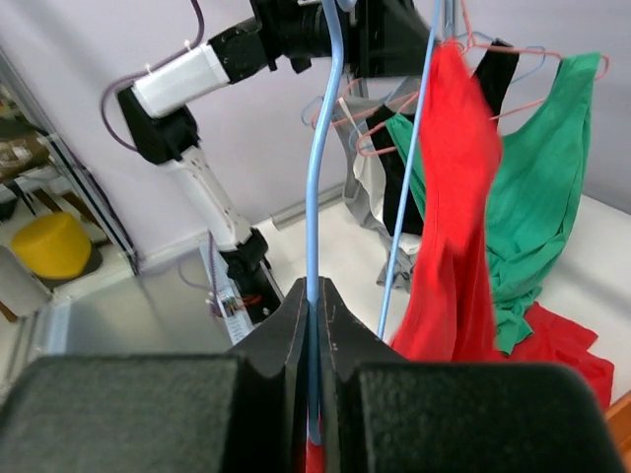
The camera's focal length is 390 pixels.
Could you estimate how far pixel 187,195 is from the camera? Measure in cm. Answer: 67.0 cm
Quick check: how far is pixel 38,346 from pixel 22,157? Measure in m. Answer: 0.419 m
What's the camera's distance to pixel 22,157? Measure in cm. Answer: 83.7 cm
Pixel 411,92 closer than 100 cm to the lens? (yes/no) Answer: Yes
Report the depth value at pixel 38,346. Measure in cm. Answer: 84.0 cm
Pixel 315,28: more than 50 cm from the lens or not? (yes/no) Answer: No
